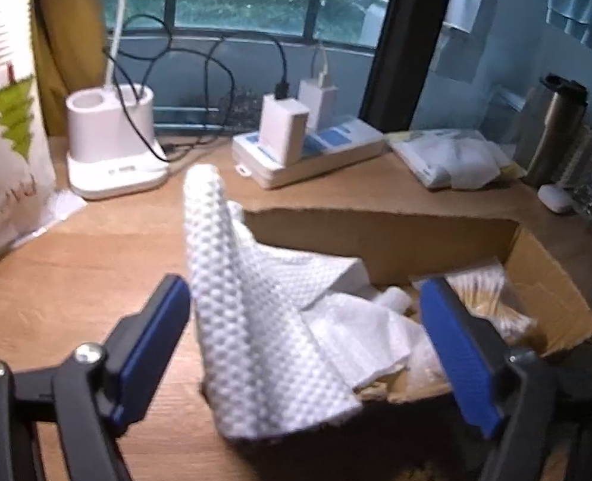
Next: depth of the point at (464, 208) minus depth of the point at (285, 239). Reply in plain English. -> The range offset of the point at (464, 208) beyond the point at (285, 239) is 15.5cm.
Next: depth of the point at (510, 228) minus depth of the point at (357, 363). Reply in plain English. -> The range offset of the point at (510, 228) beyond the point at (357, 363) is 7.3cm.
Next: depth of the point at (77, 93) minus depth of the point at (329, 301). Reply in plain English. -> The range offset of the point at (77, 93) beyond the point at (329, 301) is 5.8cm.
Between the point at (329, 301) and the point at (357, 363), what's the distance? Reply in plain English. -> In the real scene, the point at (329, 301) and the point at (357, 363) are separated by 4.7cm, point to point.
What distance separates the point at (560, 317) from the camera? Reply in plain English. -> From the viewpoint of this photo, the point at (560, 317) is 23.1cm away.
